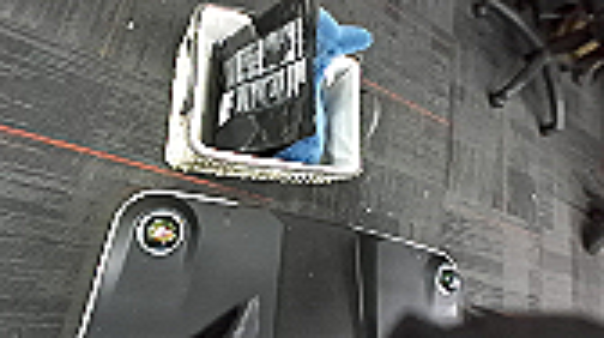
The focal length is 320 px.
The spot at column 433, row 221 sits 1077 millimetres from the camera.
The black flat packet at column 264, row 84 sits 557 millimetres from the camera.
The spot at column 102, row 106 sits 635 millimetres from the camera.
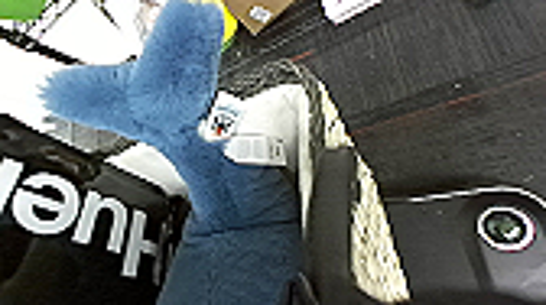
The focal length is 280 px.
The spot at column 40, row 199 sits 232 millimetres from the camera.
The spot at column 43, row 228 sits 229 millimetres from the camera.
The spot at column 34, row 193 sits 231 millimetres from the camera.
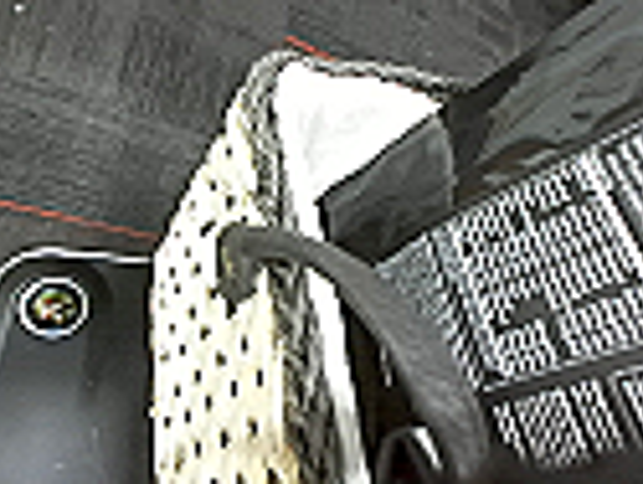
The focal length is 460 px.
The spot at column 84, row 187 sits 682 millimetres from the camera.
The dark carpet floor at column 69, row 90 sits 685 millimetres from the camera.
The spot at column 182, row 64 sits 773 millimetres from the camera.
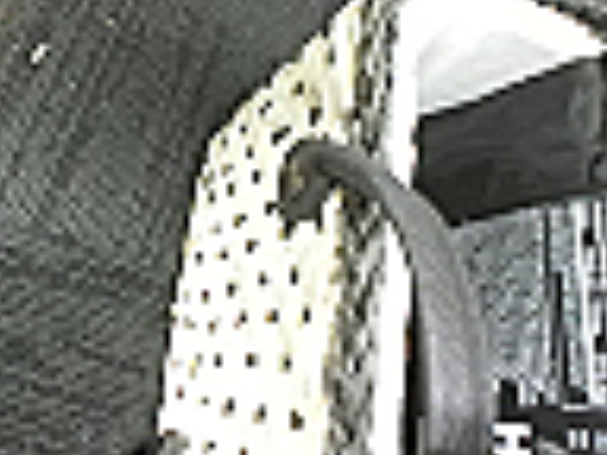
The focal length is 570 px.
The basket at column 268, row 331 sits 202 millimetres from the camera.
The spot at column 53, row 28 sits 305 millimetres from the camera.
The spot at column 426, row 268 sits 118 millimetres from the camera.
